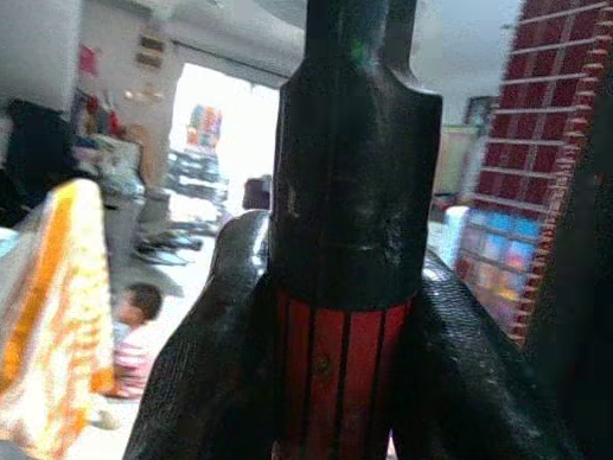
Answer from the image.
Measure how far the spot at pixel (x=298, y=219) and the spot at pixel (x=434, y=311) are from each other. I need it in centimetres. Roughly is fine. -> My estimate is 2 cm.
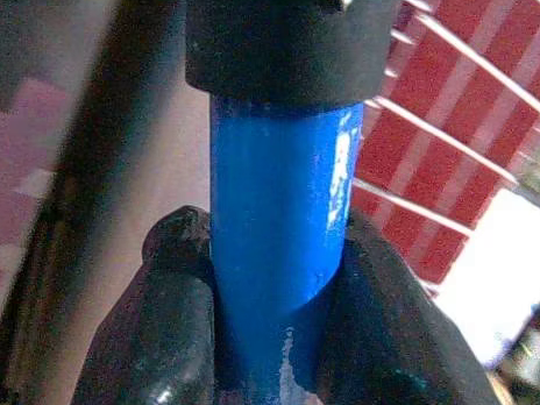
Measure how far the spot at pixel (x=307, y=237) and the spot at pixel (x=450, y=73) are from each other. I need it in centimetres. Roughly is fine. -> My estimate is 25 cm.
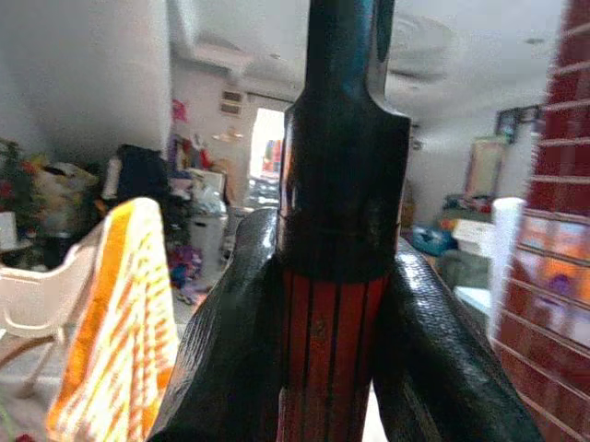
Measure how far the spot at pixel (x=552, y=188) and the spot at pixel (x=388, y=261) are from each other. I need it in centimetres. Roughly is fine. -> My estimate is 54 cm.
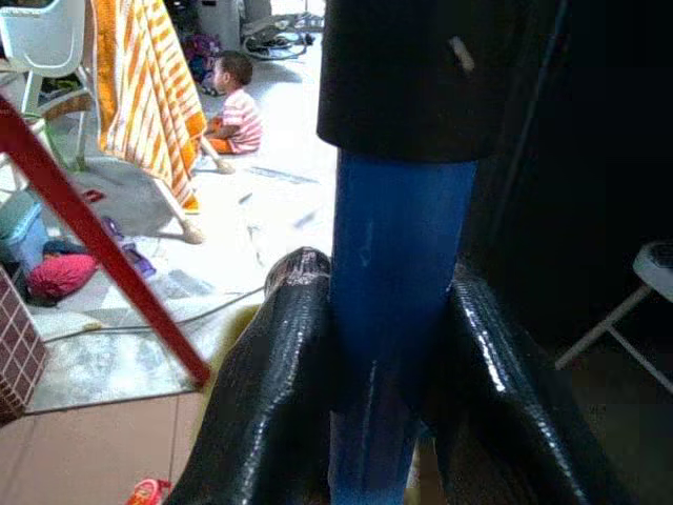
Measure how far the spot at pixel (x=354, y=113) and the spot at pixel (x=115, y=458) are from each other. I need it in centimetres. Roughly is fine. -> My estimate is 101 cm.
